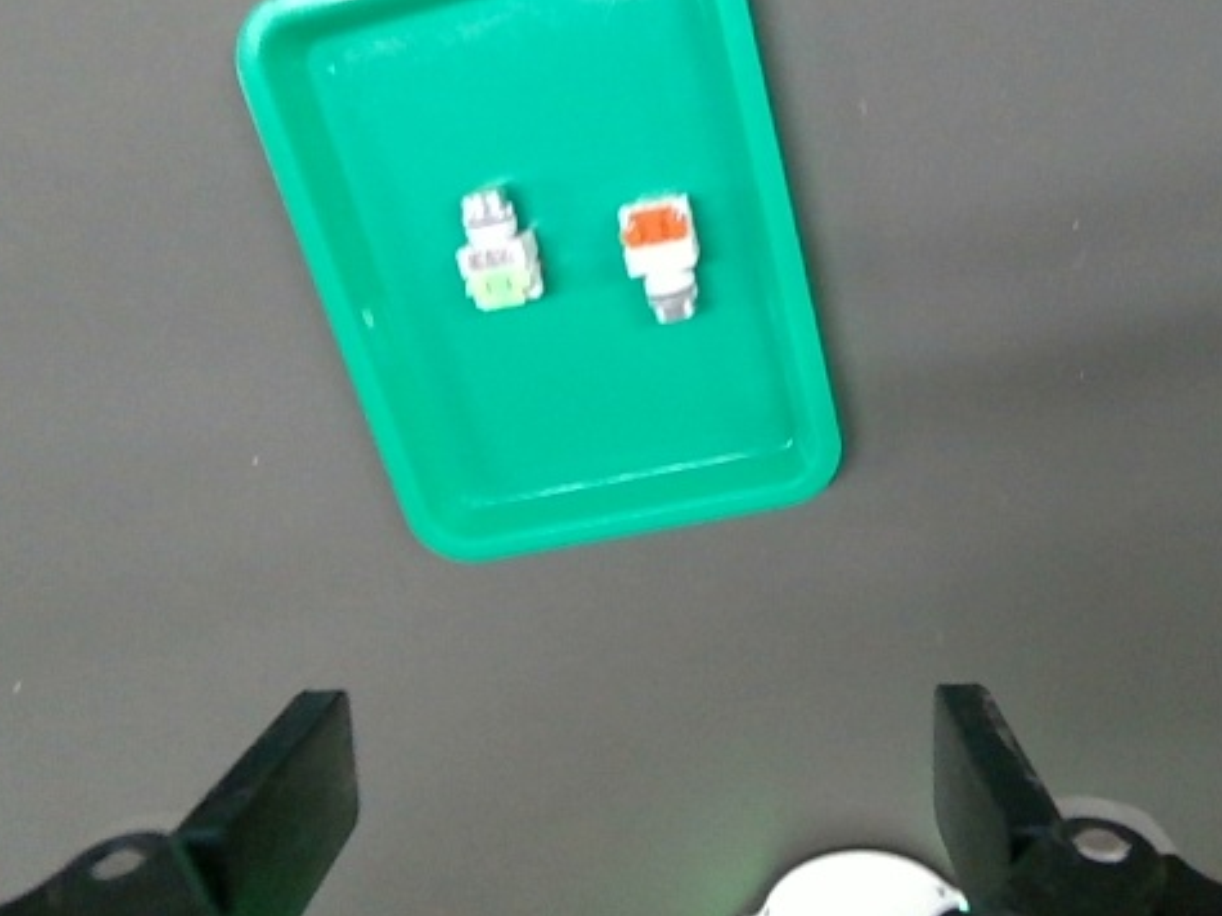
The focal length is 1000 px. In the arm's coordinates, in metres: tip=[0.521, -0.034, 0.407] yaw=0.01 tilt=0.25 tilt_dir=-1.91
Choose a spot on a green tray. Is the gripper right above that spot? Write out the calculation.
Green tray: pixel (567, 63)
Going straight down, the gripper lands at: (755, 250)
Offset right in the image ≈ -0.099 m
Offset up in the image ≈ 0.102 m
Image right, in the arm's axes = (cos(yaw), sin(yaw)) = (cos(0.01), sin(0.01)) = (1.000, 0.010)
Image up, in the arm's axes = (-sin(yaw), cos(yaw)) = (-0.010, 1.000)
Move = offset right * image right + offset up * image up = -0.099 * (1.000, 0.010) + 0.102 * (-0.010, 1.000) = (-0.100, 0.101) m
Target = tip + move = (0.521, -0.034) + (-0.100, 0.101) = (0.421, 0.067) m
Distance to move = sqrt((-0.100)^2 + 0.101^2) = 0.142 m
Lined up (within 0.02 m)? 0.142 >= 0.02, so no
